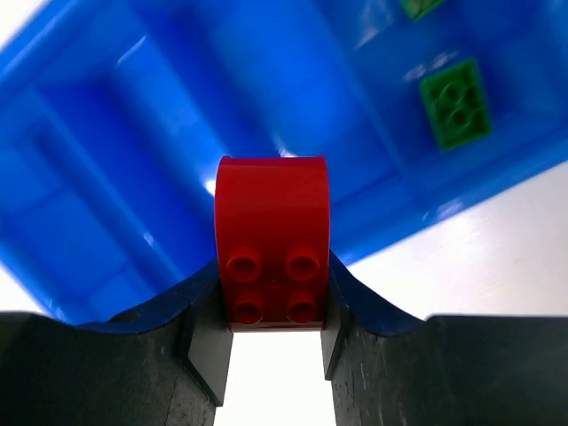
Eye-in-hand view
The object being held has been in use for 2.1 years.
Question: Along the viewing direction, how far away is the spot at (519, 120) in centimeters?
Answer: In this image, the depth of the spot at (519, 120) is roughly 20.5 cm.

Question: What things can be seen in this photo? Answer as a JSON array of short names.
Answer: ["red brick", "black gripper fingers", "blue tray with compartments", "green bricks", "white surface"]

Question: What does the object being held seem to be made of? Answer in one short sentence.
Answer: It seems to be made of shiny plastic.

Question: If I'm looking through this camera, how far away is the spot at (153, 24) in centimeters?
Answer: The spot at (153, 24) sits 20.2 cm from the camera.

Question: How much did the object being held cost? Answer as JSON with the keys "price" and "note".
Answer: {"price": null, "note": "The price can't be told from the photo."}

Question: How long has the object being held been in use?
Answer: 2.1 years

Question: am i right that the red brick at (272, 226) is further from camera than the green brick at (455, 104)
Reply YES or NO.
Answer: NO

